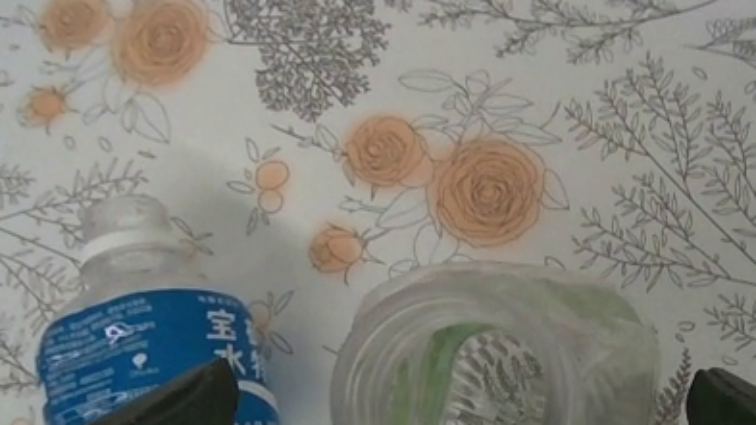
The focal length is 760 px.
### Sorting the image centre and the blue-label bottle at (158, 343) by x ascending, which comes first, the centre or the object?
The object.

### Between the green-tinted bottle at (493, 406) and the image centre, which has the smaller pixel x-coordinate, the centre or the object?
The centre.

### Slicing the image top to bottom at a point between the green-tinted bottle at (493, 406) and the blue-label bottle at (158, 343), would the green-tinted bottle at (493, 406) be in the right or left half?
Right.

